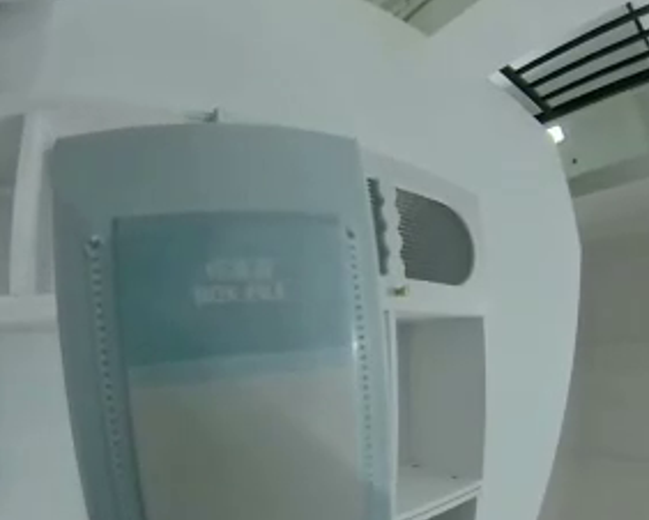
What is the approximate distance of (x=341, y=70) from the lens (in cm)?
101.3

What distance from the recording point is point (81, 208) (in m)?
0.070

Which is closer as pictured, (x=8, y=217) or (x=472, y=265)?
(x=8, y=217)

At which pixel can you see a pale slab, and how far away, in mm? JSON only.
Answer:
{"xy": [231, 472], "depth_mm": 64}

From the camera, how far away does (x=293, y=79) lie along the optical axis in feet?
2.918

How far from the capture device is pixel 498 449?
1.167m

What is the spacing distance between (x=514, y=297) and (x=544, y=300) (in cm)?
35.4

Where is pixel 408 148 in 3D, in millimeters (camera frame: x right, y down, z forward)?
(250, -334, 1085)

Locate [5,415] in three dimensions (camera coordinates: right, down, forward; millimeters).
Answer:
(-522, 224, 380)

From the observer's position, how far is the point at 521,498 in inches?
50.93

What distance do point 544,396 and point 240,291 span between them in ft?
6.092

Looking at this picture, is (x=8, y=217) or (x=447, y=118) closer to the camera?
(x=8, y=217)

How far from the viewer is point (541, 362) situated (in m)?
1.489

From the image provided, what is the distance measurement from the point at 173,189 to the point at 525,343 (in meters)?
1.618

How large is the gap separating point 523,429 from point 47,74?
6.273 ft

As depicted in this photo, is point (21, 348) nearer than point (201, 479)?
No

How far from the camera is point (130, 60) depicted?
0.665m

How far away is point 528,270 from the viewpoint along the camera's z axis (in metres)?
1.496
